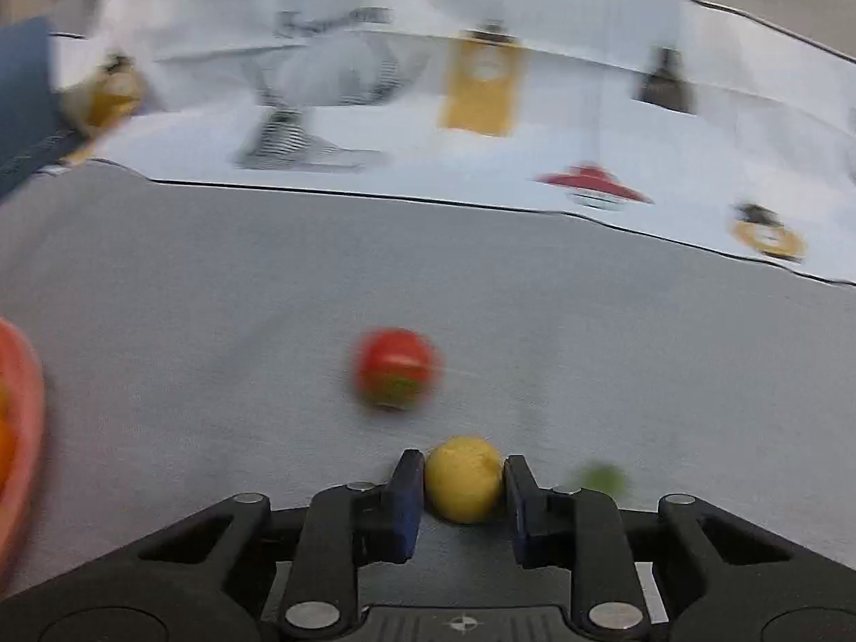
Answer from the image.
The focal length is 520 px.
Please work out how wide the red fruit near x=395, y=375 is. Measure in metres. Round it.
0.03 m.
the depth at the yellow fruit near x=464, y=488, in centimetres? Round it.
13 cm.
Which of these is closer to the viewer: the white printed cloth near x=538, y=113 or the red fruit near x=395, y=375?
The red fruit.
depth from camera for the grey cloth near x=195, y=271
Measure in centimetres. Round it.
25 cm.
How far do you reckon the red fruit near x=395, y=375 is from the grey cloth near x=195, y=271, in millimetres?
147 mm.
